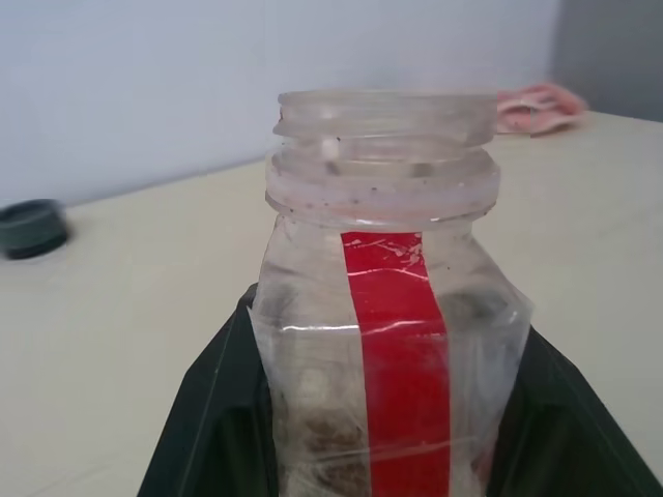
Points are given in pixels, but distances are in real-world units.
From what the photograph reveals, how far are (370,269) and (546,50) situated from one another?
0.96 metres

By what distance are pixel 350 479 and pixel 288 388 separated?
0.02 m

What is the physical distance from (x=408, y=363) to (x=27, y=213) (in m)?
0.45

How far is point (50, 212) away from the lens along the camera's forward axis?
38.0 centimetres

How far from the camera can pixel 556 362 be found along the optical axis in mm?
69

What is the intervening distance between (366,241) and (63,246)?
414mm

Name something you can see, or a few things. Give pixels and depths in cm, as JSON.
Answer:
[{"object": "plain red strip", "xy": [399, 352], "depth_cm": 6.0}]

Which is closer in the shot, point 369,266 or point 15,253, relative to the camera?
point 369,266

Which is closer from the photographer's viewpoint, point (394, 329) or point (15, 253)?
point (394, 329)

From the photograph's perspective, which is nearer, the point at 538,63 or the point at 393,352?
the point at 393,352

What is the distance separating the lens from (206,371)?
0.07 meters

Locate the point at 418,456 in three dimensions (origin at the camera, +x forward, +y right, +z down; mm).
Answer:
(62, 13, 31)

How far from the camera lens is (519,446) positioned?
64 millimetres

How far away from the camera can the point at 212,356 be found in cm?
6.8

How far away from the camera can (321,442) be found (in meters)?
0.06

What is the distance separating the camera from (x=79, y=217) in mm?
445

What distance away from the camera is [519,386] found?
2.51 inches

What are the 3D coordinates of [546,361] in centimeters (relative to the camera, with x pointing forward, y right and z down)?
(6.9, 3.6, 1.9)
